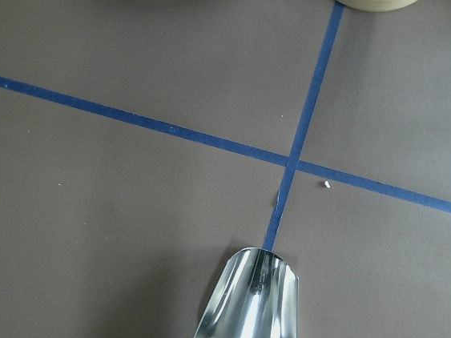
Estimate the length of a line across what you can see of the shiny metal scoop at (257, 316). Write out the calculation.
Actual span ≈ 9.1 cm
Edge pixels: (204, 315), (297, 317)
Span in pixels = √((297 - 204)² + (317 - 315)²) = 93 px
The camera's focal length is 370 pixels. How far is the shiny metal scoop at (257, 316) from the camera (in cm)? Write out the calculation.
Depth = focal length × actual span / span in pixels = 370 × 9.1 / 93 = 36.2 cm
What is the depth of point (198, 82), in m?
0.356
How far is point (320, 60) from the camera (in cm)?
35.5
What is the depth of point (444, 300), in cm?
37.0
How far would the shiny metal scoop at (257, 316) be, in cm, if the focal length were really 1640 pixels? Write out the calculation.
Depth = focal length × actual span / span in pixels = 1640 × 9.1 / 93 = 160.5 cm
